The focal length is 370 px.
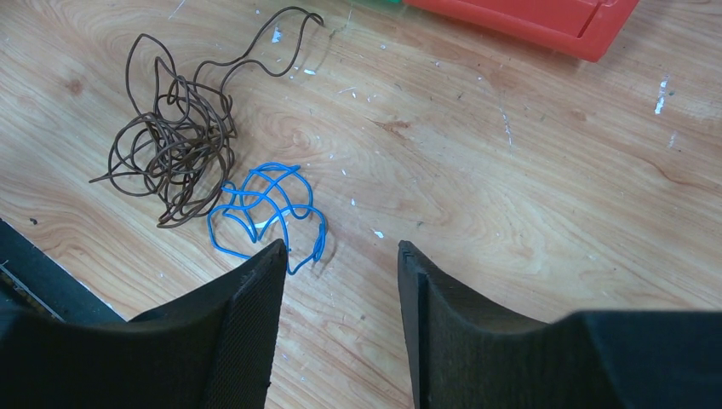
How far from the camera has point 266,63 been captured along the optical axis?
267 millimetres

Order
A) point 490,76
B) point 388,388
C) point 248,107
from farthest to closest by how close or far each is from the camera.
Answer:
point 248,107 → point 490,76 → point 388,388

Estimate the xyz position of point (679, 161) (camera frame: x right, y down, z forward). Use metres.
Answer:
(0.183, -0.023, 0.206)

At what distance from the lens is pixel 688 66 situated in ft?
0.706

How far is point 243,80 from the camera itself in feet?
0.877

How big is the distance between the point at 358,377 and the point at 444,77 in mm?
195

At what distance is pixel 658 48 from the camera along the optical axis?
22.0 centimetres

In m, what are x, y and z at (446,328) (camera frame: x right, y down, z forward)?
(0.017, 0.024, 0.069)

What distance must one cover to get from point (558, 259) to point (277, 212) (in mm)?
170

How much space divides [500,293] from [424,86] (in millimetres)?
138

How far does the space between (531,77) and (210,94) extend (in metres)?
0.223

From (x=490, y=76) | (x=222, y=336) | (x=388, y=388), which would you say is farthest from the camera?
(x=490, y=76)

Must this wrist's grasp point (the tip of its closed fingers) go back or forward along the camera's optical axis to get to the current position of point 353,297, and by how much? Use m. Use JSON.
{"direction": "forward", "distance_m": 0.073}

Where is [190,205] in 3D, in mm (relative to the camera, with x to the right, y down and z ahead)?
(-117, 2, 255)

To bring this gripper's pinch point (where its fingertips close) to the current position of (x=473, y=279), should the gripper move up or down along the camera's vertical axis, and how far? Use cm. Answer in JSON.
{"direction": "down", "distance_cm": 2.5}

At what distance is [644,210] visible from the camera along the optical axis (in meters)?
0.204

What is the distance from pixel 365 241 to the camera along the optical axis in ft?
0.746

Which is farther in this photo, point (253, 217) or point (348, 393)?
point (253, 217)

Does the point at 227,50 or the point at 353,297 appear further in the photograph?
the point at 227,50

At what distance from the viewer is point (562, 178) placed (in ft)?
0.704

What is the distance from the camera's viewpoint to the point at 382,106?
0.800ft

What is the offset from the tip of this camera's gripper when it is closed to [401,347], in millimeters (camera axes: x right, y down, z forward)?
(31, 64, 62)

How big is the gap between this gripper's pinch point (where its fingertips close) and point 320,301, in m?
0.088

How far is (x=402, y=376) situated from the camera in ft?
0.682

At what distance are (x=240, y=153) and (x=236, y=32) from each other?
0.323ft

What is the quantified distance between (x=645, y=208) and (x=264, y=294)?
0.214 m

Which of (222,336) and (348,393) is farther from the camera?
(348,393)
